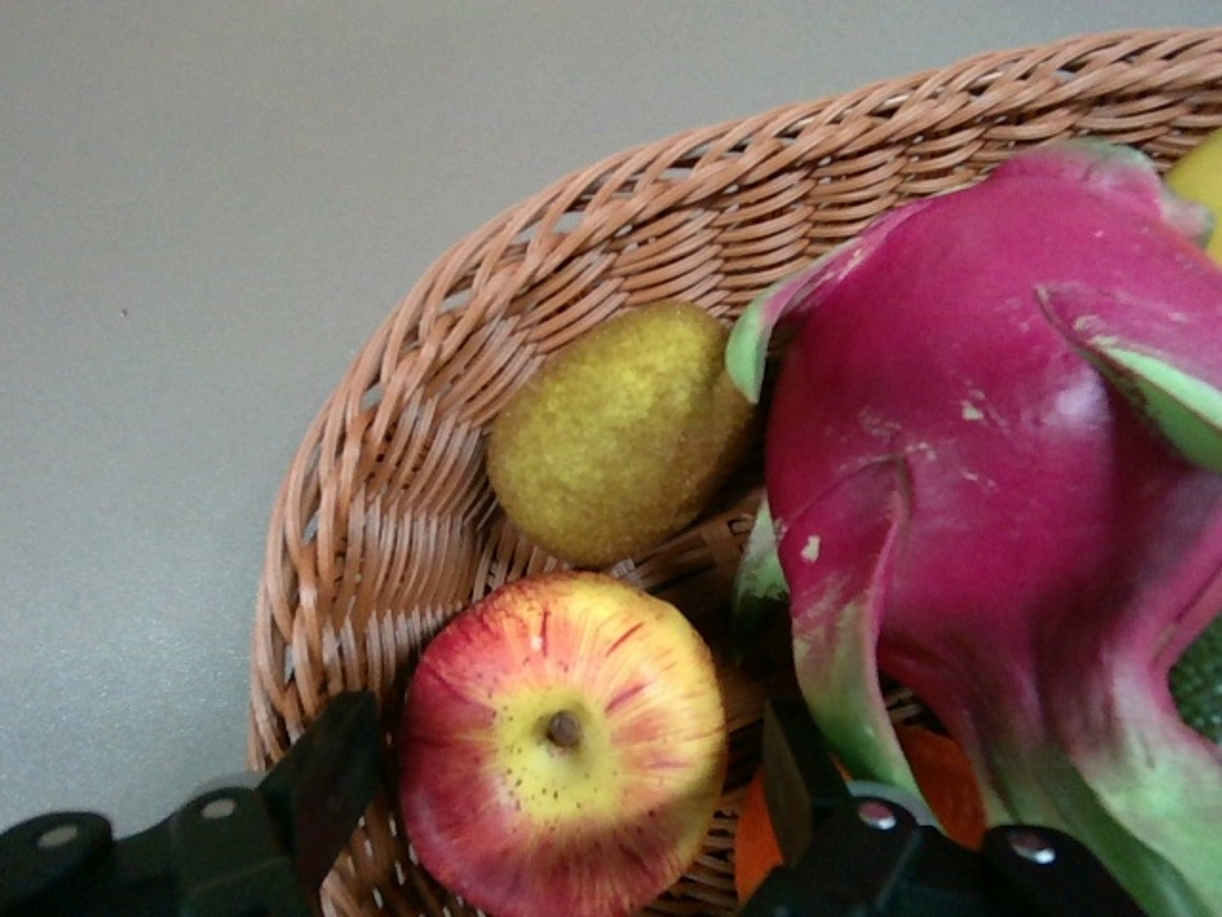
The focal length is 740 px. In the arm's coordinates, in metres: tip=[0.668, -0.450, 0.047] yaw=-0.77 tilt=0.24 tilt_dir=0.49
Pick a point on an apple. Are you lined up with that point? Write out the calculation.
Apple: pixel (560, 746)
Going straight down, the gripper lands at: (570, 746)
Gap right in the picture ≈ -0.001 m
Gap up in the picture ≈ 0.006 m
Picture right, in the arm's axes = (cos(yaw), sin(yaw)) = (cos(-0.77), sin(-0.77)) = (0.718, -0.696)
Picture up, in the arm's axes = (-sin(yaw), cos(yaw)) = (0.696, 0.718)
Move = gap right · picture right + gap up · picture up = -0.001 · (0.718, -0.696) + 0.006 · (0.696, 0.718) = (0.003, 0.005) m
New position = tip + move = (0.668, -0.450) + (0.003, 0.005) = (0.671, -0.445) m
Length of the move = √(0.003² + 0.005²) = 0.006 m
Lined up (within 0.02 m)? 0.006 < 0.02, so yes
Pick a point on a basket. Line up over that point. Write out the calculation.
Basket: pixel (363, 556)
Going straight down, the gripper lands at: (570, 746)
Gap right in the picture ≈ -0.043 m
Gap up in the picture ≈ 0.043 m
Picture right, in the arm's axes = (cos(yaw), sin(yaw)) = (cos(-0.77), sin(-0.77)) = (0.718, -0.696)
Picture up, in the arm's axes = (-sin(yaw), cos(yaw)) = (0.696, 0.718)
Move = gap right · picture right + gap up · picture up = -0.043 · (0.718, -0.696) + 0.043 · (0.696, 0.718) = (-0.001, 0.061) m
New position = tip + move = (0.668, -0.450) + (-0.001, 0.061) = (0.667, -0.389) m
Length of the move = √((-0.001)² + 0.061²) = 0.061 m
Lined up already (within 0.02 m)? 0.061 ≥ 0.02, so no
